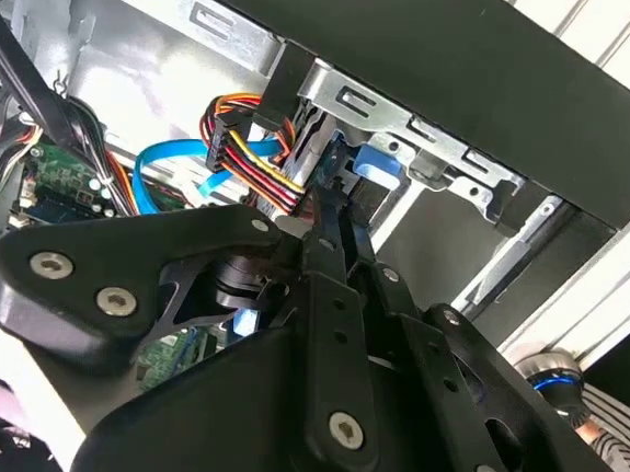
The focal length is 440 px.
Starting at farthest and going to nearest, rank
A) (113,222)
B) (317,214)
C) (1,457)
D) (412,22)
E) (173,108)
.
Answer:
(1,457)
(173,108)
(317,214)
(412,22)
(113,222)

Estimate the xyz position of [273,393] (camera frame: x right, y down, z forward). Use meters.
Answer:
(-0.007, 0.027, 0.075)

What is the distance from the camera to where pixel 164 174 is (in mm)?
303

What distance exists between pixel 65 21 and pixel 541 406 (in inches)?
10.16

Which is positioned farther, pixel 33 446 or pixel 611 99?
pixel 33 446

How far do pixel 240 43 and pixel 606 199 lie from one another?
12.8 cm

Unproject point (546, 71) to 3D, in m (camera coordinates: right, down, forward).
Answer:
(0.066, -0.047, 0.125)

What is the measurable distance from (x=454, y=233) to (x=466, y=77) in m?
0.111

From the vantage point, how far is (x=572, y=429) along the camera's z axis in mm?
97

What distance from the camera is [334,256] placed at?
11.9 cm

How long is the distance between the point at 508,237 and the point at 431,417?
0.323 ft

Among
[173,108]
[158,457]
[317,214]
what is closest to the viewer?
[158,457]

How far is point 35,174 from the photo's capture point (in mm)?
297

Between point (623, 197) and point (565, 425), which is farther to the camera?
point (623, 197)

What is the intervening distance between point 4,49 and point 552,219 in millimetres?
211

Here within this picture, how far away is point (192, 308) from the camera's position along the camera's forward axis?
0.347 feet

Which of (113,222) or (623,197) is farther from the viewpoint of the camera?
(623,197)

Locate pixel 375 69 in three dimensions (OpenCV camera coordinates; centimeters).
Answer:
(1.7, -4.7, 12.3)

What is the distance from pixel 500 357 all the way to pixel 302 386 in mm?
66

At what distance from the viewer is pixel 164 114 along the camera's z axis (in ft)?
0.981

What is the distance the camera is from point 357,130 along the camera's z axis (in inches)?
6.04

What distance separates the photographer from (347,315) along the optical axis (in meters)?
0.093

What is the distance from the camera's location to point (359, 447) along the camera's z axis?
64 millimetres
